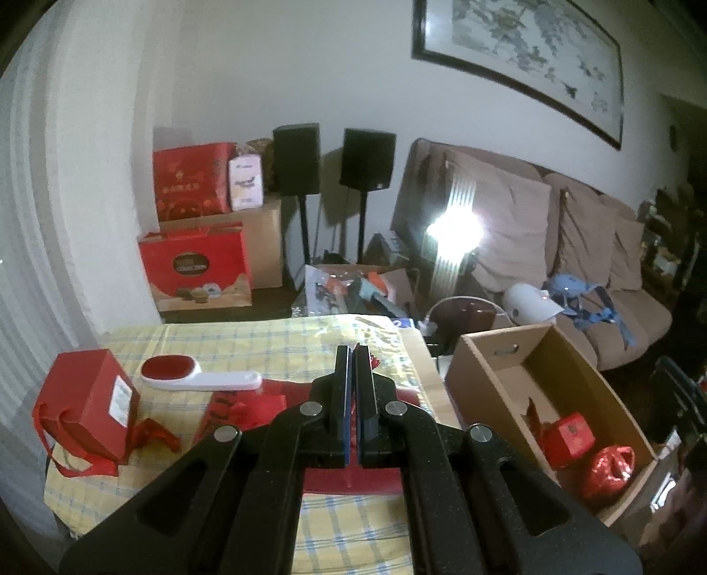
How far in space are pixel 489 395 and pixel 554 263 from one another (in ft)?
3.705

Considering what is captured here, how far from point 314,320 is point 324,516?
32.0 cm

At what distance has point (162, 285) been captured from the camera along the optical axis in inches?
25.73

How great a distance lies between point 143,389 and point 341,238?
102.5 cm

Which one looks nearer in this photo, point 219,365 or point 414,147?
point 219,365

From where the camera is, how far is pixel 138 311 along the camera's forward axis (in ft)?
1.636

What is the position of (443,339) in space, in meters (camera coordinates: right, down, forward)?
(0.224, 0.116, 0.612)

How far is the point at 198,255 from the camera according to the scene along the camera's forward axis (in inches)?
25.65

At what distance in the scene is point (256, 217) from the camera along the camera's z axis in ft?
2.392

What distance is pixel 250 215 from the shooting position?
719 mm

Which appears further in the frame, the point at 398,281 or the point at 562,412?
the point at 398,281

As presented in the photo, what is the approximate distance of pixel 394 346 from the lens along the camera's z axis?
41.9 cm

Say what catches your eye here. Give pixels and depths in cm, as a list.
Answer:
- tabletop (248, 341): 41.7 cm

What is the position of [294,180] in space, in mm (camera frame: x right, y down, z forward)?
(-168, -336, 781)

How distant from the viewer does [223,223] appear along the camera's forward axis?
701 mm

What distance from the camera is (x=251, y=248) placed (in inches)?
30.34

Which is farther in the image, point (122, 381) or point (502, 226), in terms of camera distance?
point (502, 226)

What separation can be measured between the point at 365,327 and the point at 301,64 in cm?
101.9
